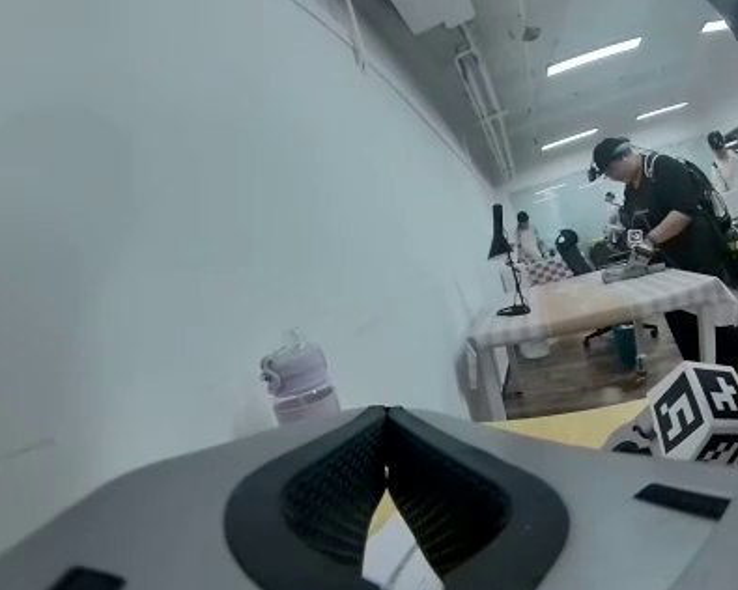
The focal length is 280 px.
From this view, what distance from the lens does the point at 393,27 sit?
6.215 feet

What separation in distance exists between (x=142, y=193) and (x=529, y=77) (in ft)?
14.187

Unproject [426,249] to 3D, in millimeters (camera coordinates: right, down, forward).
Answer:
(270, -213, 1283)

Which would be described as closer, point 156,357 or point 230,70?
point 156,357

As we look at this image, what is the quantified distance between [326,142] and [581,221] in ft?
20.127

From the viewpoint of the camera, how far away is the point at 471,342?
1247mm

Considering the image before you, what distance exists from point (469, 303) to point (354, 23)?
5.722 ft

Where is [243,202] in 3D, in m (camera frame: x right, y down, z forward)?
(-0.242, -0.174, 0.501)

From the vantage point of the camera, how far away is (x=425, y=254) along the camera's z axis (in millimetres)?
1239

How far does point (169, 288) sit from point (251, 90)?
506 mm

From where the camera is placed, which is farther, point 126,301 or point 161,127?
point 161,127

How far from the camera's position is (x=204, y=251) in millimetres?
421

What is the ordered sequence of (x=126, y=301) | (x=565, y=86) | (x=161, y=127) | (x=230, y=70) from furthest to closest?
(x=565, y=86)
(x=230, y=70)
(x=161, y=127)
(x=126, y=301)

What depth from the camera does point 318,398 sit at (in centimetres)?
34.8

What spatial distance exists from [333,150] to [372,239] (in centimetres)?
30.5

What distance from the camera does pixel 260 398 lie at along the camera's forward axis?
1.475ft

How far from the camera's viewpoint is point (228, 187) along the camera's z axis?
18.71 inches

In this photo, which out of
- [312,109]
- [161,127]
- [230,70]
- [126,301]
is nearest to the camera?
[126,301]

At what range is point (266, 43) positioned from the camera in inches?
23.63

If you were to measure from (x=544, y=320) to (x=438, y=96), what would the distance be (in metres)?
2.974

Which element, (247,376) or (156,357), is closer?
(156,357)

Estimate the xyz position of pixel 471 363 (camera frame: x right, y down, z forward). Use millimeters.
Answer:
(494, 338, 1310)

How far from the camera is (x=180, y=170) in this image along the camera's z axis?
0.396 meters
